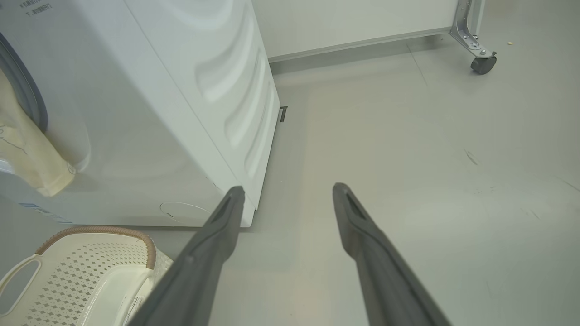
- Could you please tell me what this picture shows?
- It shows a white washing machine with a light-coloured plastic basket in front of it on a grey floor, seen past the two dark fingers of a gripper.
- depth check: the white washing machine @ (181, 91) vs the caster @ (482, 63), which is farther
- the caster
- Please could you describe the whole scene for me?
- A white washing machine stands at the left on a smooth grey floor, with something cream-coloured at its round opening and a cream plastic basket in front of it. Two dark gripper fingers reach up from the bottom edge. At the top, there is a white panel and a metal leg with a black caster.
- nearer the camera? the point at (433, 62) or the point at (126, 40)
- the point at (126, 40)
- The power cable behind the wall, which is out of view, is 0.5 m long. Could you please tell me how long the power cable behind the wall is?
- The power cable is 0.5 m long.
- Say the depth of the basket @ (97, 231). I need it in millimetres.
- 391 millimeters
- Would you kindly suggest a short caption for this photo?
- Gripper near a washing machine and basket
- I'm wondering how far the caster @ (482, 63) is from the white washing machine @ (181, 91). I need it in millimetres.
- 810 millimeters
